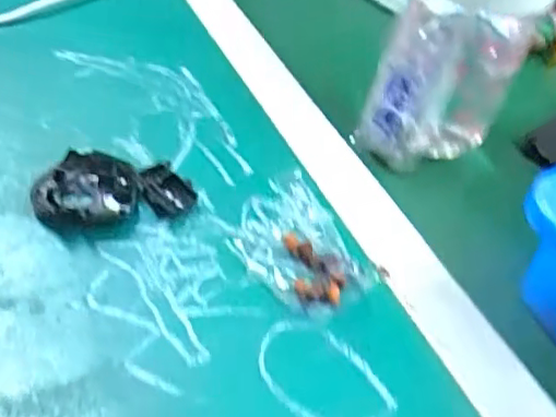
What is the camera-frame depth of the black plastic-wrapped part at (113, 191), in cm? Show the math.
Edges: (30, 196), (190, 181)
Physical size parallel to the image plane ≈ 9.6 cm
Size in the image = √((190 − 30)² + (196 − 181)²) = 161 px
Focal length ≈ 670 px
Distance = focal length × physical size ÷ size in the image = 670 × 9.6 ÷ 161 = 40.0 cm
